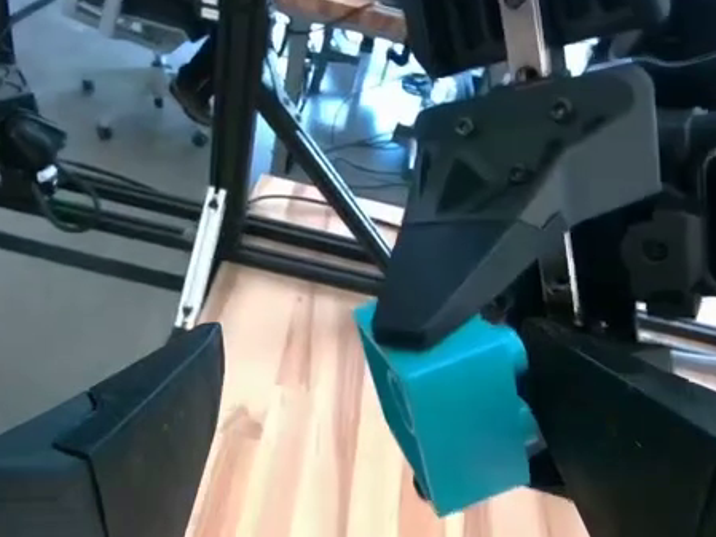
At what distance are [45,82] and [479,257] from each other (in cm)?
270.6

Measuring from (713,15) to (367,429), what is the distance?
1.417 feet

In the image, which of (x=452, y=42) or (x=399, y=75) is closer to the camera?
(x=452, y=42)

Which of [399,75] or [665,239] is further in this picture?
[399,75]

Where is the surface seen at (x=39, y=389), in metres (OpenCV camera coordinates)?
(-0.839, 0.318, 1.325)

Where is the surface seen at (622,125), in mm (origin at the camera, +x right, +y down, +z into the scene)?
(56, -31, 112)

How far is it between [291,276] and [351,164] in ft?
5.297

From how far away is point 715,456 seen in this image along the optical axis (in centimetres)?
6.2

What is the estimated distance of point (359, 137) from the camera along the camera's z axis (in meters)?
2.356

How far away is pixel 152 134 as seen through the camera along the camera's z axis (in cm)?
212.7

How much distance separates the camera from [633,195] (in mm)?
118

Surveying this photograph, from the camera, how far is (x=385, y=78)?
285.0cm

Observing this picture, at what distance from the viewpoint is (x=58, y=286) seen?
1.568m

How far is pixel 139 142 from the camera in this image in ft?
6.796

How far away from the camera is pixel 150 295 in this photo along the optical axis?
162.7cm

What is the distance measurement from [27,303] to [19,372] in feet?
0.796

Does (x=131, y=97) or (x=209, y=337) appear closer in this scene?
(x=209, y=337)
